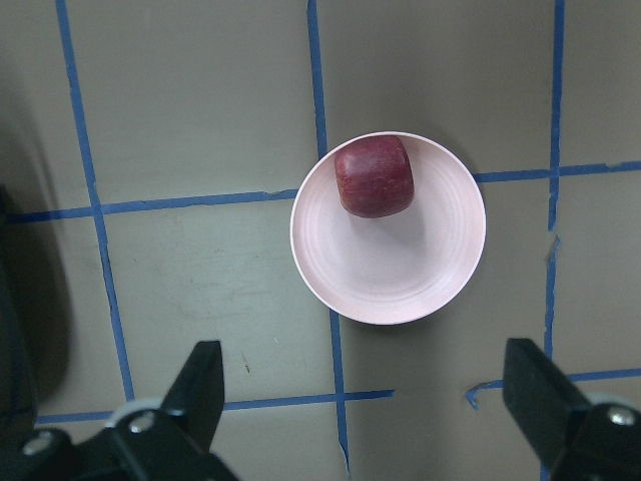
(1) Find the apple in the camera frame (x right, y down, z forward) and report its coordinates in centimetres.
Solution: 4.0, -5.1, 40.2
